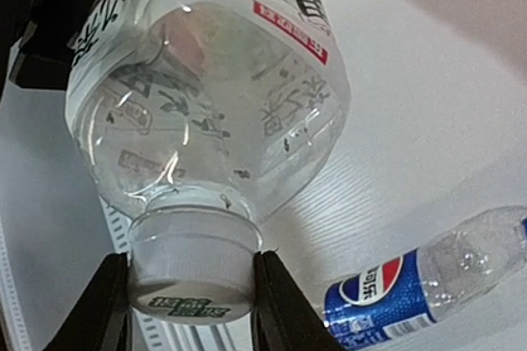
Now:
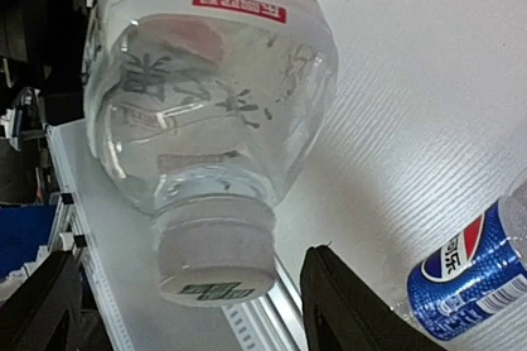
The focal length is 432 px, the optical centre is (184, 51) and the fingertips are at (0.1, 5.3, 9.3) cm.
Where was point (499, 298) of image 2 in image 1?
[402, 328]
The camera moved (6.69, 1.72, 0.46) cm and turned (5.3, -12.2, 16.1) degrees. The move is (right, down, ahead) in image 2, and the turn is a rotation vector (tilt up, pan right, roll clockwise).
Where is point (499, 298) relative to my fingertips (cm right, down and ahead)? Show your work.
Same point in image 1: (402, 328)
Lens distortion: too large to triangulate
Estimated depth ≈ 15.9 cm
Right of the camera ≈ 16.7 cm
Down from the camera ≈ 13.1 cm
From the fingertips = (right, down, depth) - fingertips = (16.7, 13.1, 15.9) - (0.1, 5.3, 9.3) = (16.6, 7.8, 6.6) cm
Between the fingers? no
